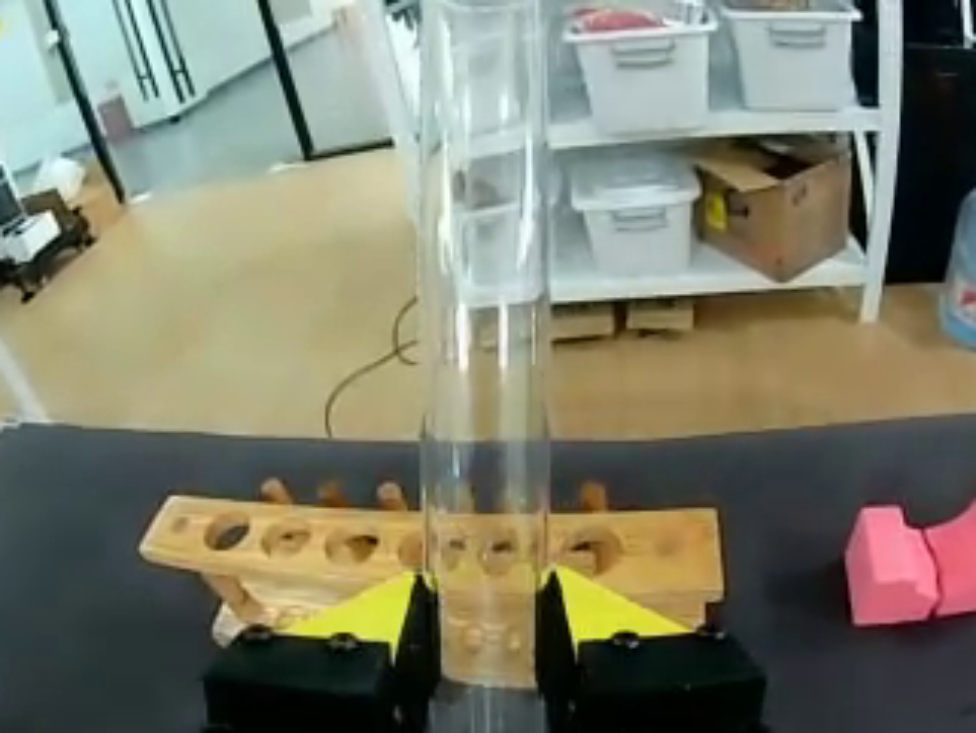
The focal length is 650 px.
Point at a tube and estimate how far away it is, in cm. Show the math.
Pixel: (488, 220)
Edges: (424, 456), (545, 456)
Size in the image = 545 − 424 = 121 px
Real size ≈ 2.2 cm
Depth = focal length × real size ÷ size in the image = 650 × 2.2 ÷ 121 = 11.8 cm
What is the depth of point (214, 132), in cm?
356.1
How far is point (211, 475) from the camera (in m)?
0.394
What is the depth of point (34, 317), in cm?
261.1
